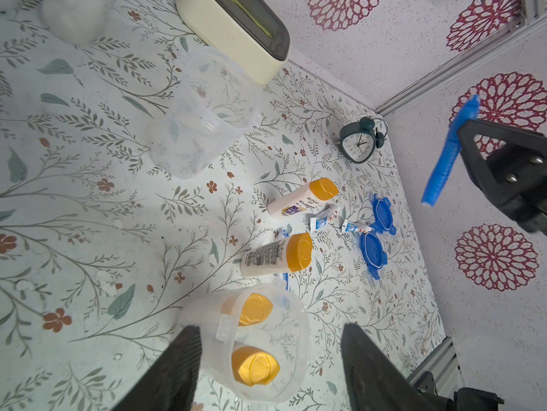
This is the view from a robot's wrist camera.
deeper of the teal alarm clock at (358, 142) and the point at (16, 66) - the teal alarm clock at (358, 142)
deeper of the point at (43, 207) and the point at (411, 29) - the point at (411, 29)
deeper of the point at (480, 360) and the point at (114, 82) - the point at (480, 360)
